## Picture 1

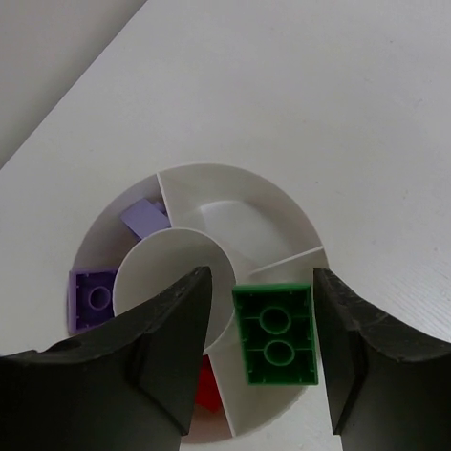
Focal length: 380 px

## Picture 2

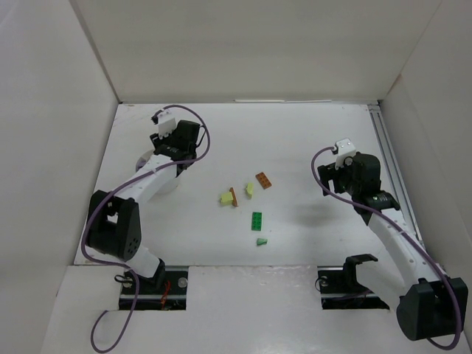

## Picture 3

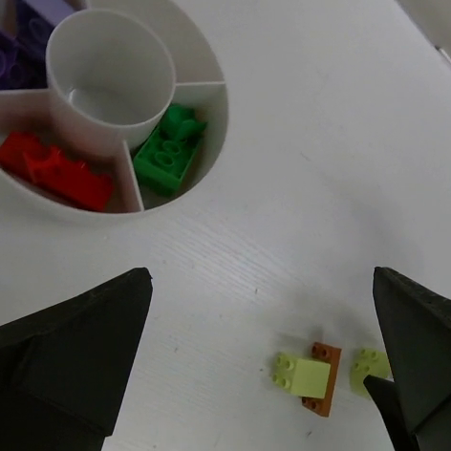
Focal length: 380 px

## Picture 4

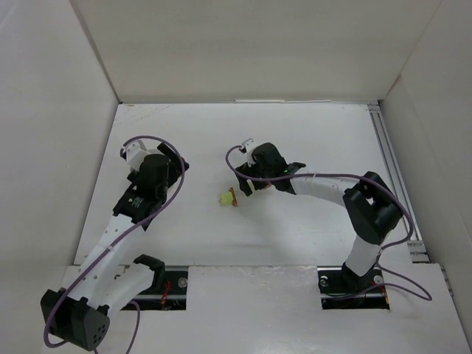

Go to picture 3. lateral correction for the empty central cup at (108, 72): Left
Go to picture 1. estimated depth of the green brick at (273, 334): 15cm
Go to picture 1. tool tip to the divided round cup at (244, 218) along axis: 11cm
